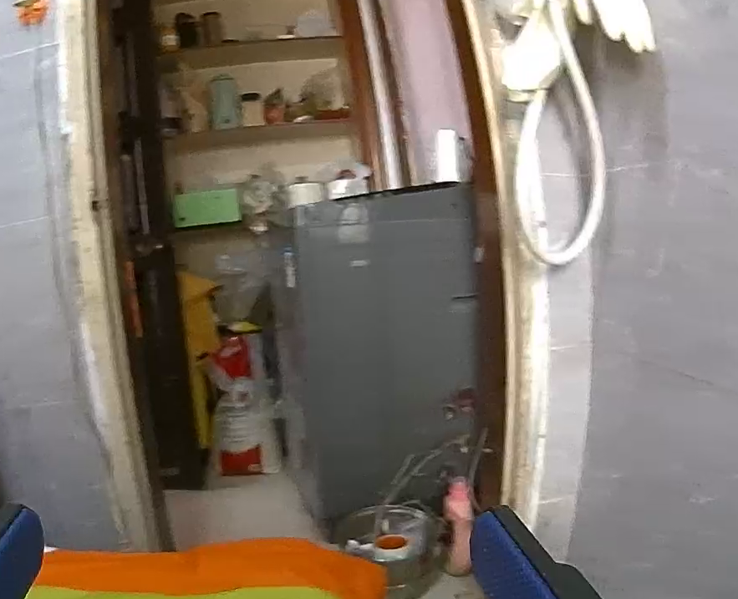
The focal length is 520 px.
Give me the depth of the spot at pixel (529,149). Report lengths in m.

Depth: 0.701 m.

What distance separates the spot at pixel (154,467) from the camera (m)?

About 0.847 m from the camera.

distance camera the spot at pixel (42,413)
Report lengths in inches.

Its depth is about 26.9 in.

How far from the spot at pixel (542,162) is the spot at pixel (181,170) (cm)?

My estimate is 155.0 cm.

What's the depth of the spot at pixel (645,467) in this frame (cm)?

Looks like 71.9 cm.

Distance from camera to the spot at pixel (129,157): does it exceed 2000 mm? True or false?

false

